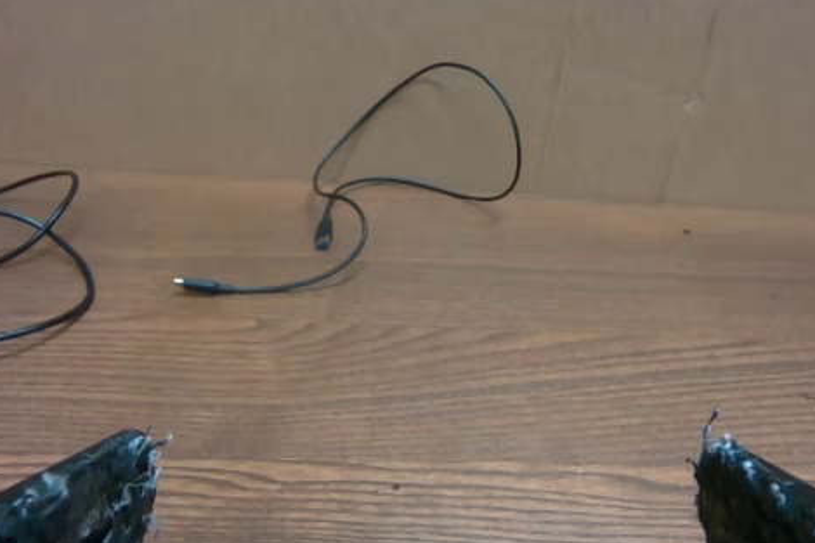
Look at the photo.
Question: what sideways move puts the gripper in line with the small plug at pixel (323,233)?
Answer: 10.0 cm to the left, roughly.

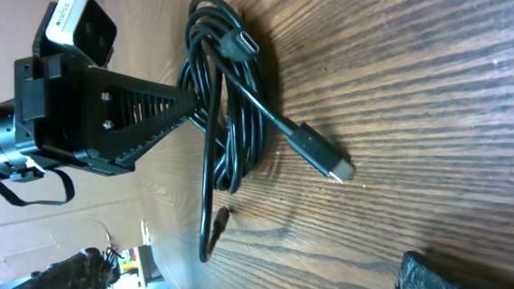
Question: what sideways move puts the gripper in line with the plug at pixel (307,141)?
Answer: 2.1 cm to the right, roughly.

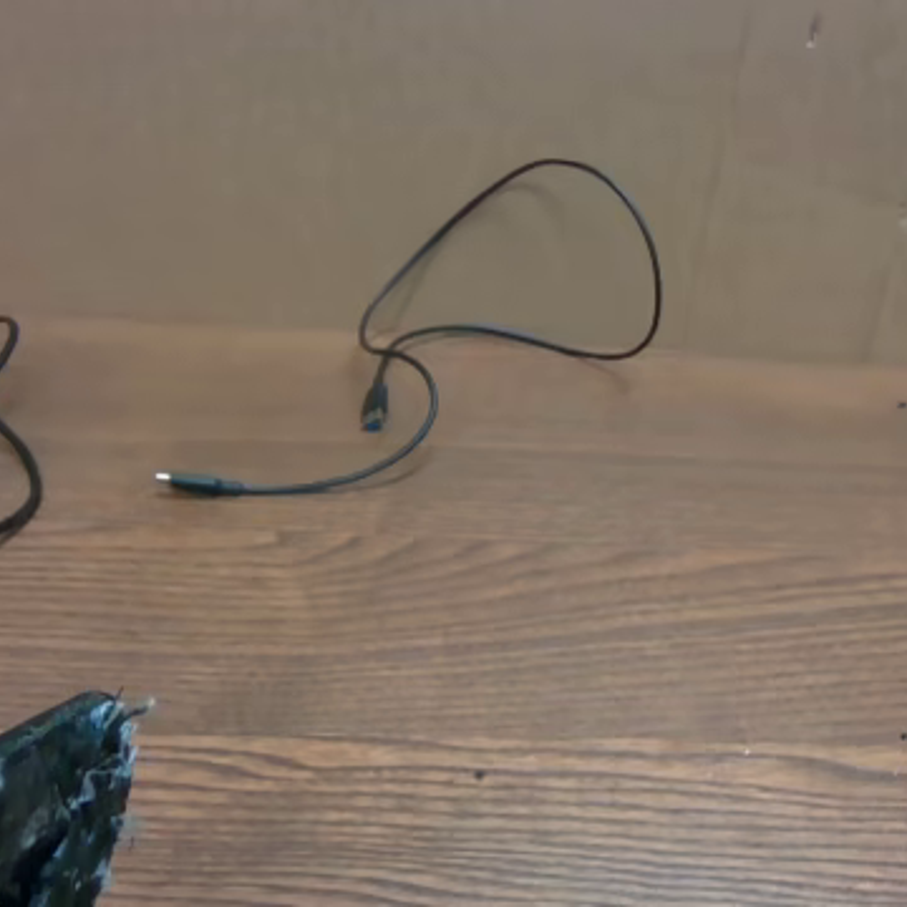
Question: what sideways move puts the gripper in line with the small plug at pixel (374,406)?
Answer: 10.0 cm to the left, roughly.

